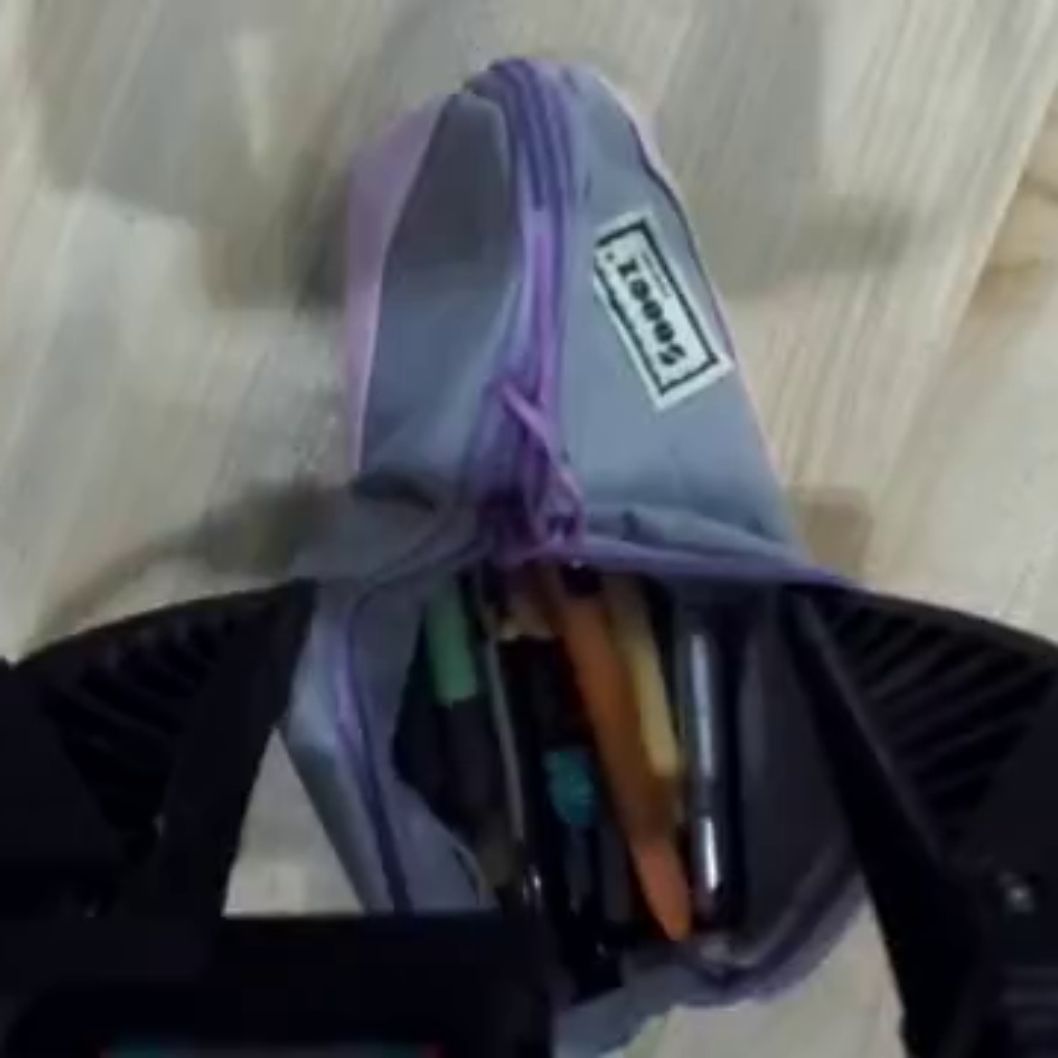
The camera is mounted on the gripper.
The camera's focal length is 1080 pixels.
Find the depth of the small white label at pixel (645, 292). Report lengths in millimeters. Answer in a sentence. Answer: The depth of the small white label at pixel (645, 292) is 228 millimeters.
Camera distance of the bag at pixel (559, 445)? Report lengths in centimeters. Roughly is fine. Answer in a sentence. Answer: The bag at pixel (559, 445) lies at roughly 22 centimeters from the camera.
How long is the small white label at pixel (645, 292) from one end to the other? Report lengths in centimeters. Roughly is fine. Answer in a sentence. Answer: In real life, the small white label at pixel (645, 292) is about 4 centimeters long.
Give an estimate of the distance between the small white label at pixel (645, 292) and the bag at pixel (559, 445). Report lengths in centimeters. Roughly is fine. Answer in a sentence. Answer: Going straight from the small white label at pixel (645, 292) to the bag at pixel (559, 445) covers 4 centimeters.
